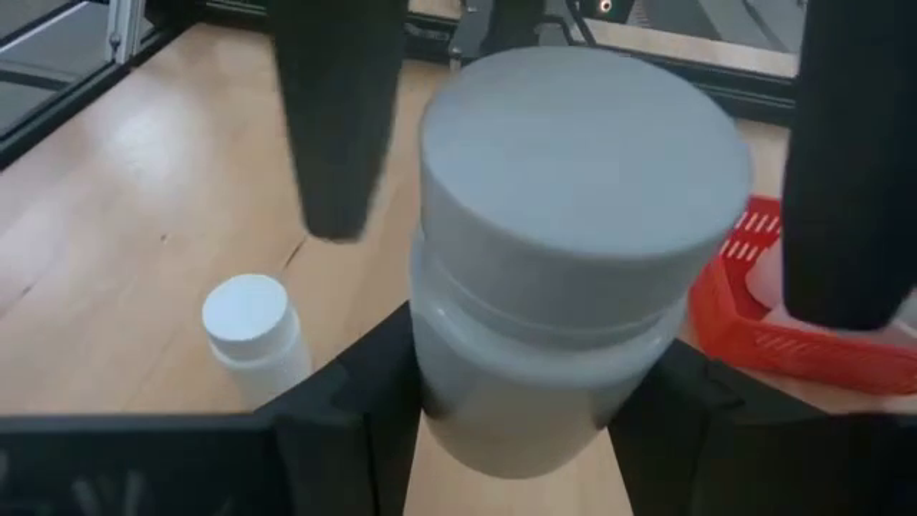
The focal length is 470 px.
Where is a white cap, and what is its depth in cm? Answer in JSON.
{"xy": [588, 159], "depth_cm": 5.3}
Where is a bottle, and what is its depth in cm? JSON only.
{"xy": [250, 316], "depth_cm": 20.2}
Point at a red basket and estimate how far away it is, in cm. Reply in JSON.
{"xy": [854, 364], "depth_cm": 26.1}
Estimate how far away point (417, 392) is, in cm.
9.2
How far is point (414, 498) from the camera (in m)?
0.23
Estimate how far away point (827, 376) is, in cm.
27.8
